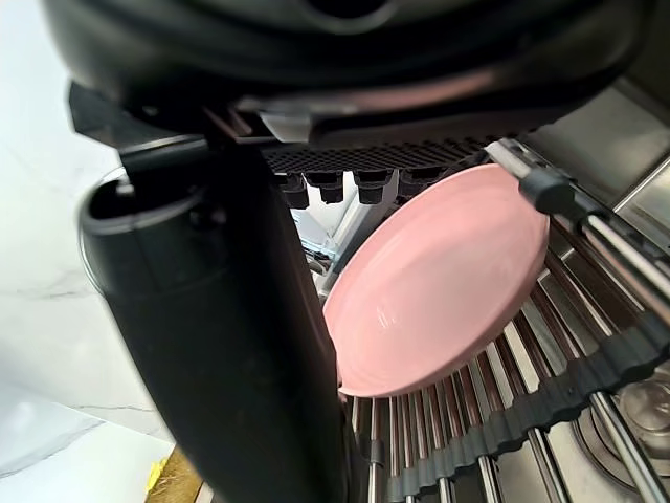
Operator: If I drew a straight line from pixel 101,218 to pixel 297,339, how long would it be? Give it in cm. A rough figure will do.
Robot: about 4 centimetres
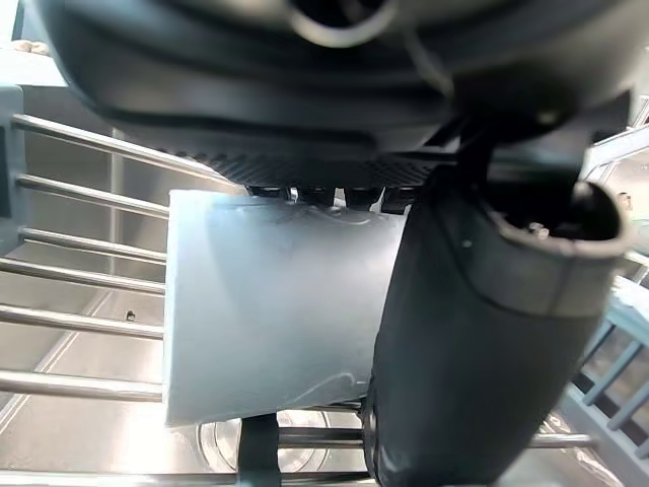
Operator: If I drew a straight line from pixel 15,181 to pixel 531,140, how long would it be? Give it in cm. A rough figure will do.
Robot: about 22 centimetres
